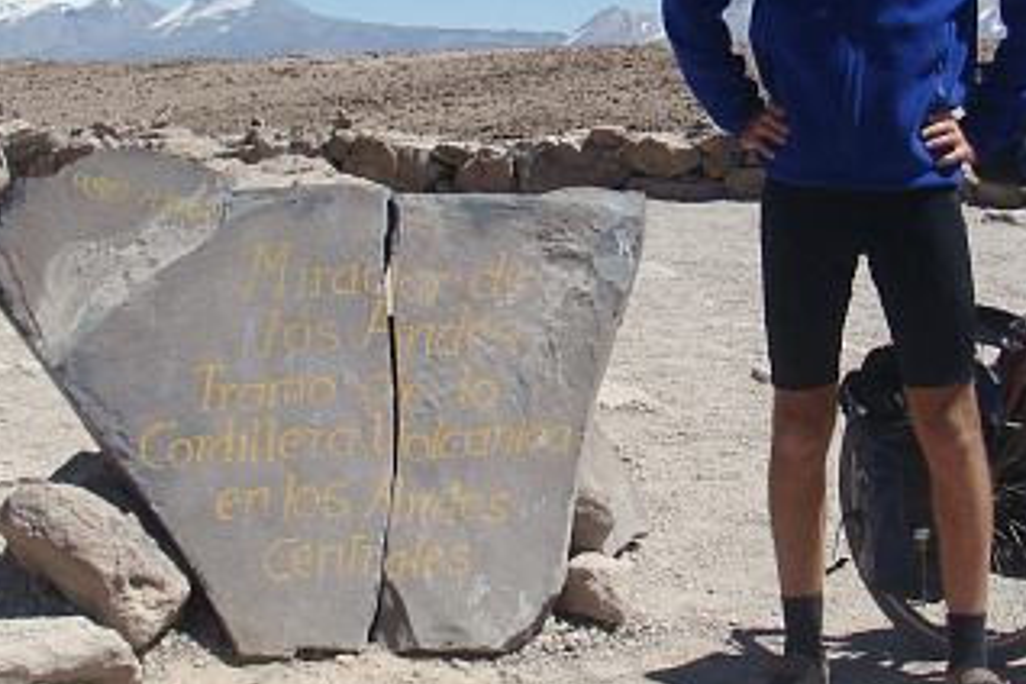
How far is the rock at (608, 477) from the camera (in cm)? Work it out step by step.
Edges: (596, 414), (586, 553)
Real size ~ 36.8 cm
Size in the image = sqrt((596 - 586)**2 + (553 - 414)**2) = 139 px
Focal length ~ 1750 px
Distance = focal length * real size / size in the image = 1750 * 36.8 / 139 = 463.3 cm
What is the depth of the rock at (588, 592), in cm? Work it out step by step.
Edges: (593, 553), (593, 626)
Real size ~ 17.8 cm
Size in the image = 626 - 553 = 73 px
Distance = focal length * real size / size in the image = 1750 * 17.8 / 73 = 426.7 cm
